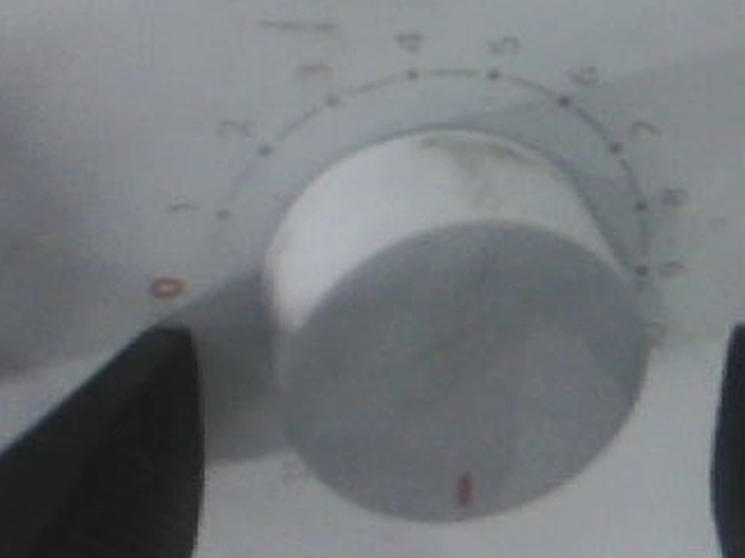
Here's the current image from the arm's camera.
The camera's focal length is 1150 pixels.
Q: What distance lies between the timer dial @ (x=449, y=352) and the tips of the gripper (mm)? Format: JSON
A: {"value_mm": 14}
